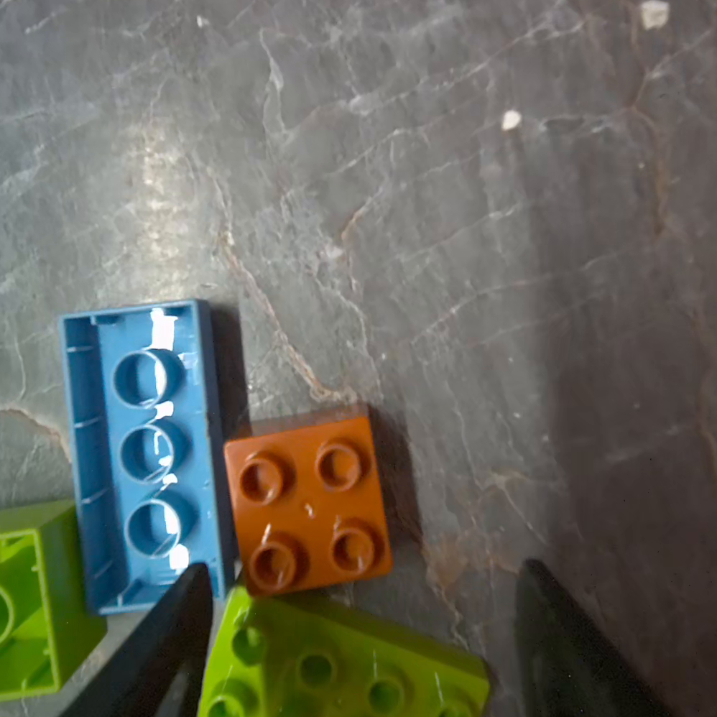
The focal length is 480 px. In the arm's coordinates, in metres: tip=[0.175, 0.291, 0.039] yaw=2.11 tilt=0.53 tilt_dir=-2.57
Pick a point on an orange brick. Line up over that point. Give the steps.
Orange brick: at (308, 501)
Spot straight below the gripper: (350, 583)
Gap right in the picture ~ -0.010 m
Gap up in the picture ~ 0.015 m
Picture right, in the arm's axes = (cos(yaw), sin(yaw)) = (cos(2.11), sin(2.11)) = (-0.513, 0.858)
Picture up, in the arm's axes = (-sin(yaw), cos(yaw)) = (-0.858, -0.513)
Move = gap right * picture right + gap up * picture up = -0.010 * (-0.513, 0.858) + 0.015 * (-0.858, -0.513) = (-0.008, -0.016) m
New position = tip + move = (0.175, 0.291) + (-0.008, -0.016) = (0.167, 0.275) m
Length of the move = sqrt((-0.008)**2 + (-0.016)**2) = 0.018 m
Lined up before moving (within 0.02 m)? 0.018 < 0.02, so yes
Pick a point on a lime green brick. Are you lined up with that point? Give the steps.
Lime green brick: at (348, 677)
Spot straight below the gripper: (350, 583)
Gap right in the picture ~ -0.001 m
Gap up in the picture ~ -0.025 m
Picture right, in the arm's axes = (cos(yaw), sin(yaw)) = (cos(2.11), sin(2.11)) = (-0.513, 0.858)
Picture up, in the arm's axes = (-sin(yaw), cos(yaw)) = (-0.858, -0.513)
Move = gap right * picture right + gap up * picture up = -0.001 * (-0.513, 0.858) + (-0.025) * (-0.858, -0.513) = (0.022, 0.012) m
New position = tip + move = (0.175, 0.291) + (0.022, 0.012) = (0.197, 0.303) m
Length of the move = sqrt(0.022**2 + 0.012**2) = 0.025 m
Lined up (within 0.02 m)? 0.025 >= 0.02, so no
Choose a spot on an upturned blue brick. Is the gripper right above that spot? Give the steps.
Upturned blue brick: at (146, 451)
Spot straight below the gripper: (350, 583)
Gap right in the picture ~ -0.048 m
Gap up in the picture ~ 0.023 m
Picture right, in the arm's axes = (cos(yaw), sin(yaw)) = (cos(2.11), sin(2.11)) = (-0.513, 0.858)
Picture up, in the arm's axes = (-sin(yaw), cos(yaw)) = (-0.858, -0.513)
Move = gap right * picture right + gap up * picture up = -0.048 * (-0.513, 0.858) + 0.023 * (-0.858, -0.513) = (0.005, -0.053) m
New position = tip + move = (0.175, 0.291) + (0.005, -0.053) = (0.180, 0.238) m
Length of the move = sqrt(0.005**2 + (-0.053)**2) = 0.053 m
Lined up (within 0.02 m)? 0.053 >= 0.02, so no
